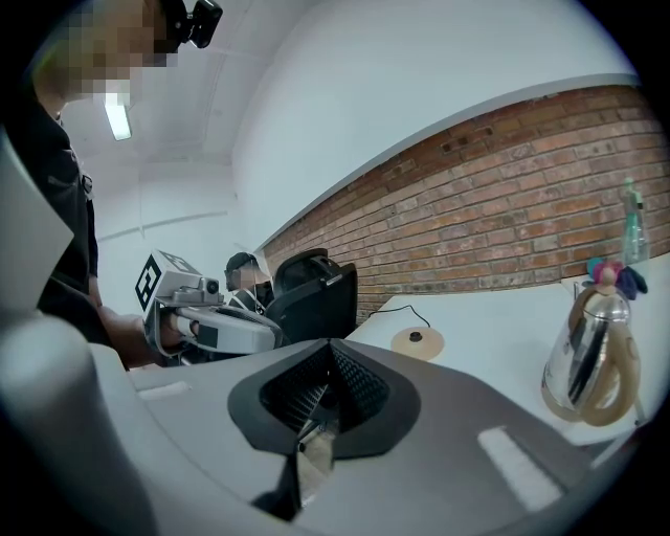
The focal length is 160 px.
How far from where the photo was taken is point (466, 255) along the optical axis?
0.558 metres

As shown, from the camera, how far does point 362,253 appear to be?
0.968 meters

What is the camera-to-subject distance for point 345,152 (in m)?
0.703

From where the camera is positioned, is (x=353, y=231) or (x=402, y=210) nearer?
(x=402, y=210)

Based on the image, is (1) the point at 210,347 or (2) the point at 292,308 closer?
(1) the point at 210,347

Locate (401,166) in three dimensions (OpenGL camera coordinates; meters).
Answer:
(0.331, 0.460, -0.661)

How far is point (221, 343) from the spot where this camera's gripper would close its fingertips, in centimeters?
9.3

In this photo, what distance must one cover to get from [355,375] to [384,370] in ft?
0.057

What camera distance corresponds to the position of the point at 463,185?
19.63 inches

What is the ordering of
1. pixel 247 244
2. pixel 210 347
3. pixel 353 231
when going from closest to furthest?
pixel 210 347, pixel 353 231, pixel 247 244

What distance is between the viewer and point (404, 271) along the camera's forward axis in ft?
2.601

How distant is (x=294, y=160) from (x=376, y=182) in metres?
0.635

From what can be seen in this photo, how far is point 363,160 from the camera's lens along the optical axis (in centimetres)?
65.1

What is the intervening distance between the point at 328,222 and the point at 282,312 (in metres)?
0.812

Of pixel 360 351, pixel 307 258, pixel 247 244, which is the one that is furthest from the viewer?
pixel 247 244

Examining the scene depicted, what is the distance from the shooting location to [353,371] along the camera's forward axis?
0.239ft

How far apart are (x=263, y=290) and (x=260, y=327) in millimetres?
681

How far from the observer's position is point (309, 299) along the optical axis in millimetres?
548

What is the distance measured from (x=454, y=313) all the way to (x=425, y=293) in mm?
249

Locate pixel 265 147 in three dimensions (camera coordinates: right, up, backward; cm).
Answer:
(-65.7, 113.1, -128.3)

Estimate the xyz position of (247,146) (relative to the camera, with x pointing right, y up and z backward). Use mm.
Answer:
(-1082, 1486, -1609)

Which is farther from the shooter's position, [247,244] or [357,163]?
[247,244]

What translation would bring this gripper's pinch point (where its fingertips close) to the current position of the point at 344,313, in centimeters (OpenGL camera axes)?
(6.6, -19.4, -63.8)

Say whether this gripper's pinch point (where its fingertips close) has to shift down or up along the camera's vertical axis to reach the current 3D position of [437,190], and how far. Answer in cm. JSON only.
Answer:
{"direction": "up", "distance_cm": 36.8}

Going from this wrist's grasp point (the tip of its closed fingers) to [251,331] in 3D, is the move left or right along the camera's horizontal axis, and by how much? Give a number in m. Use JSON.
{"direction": "left", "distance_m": 0.064}

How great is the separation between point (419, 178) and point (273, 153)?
1.228 meters

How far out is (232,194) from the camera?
7.272 feet
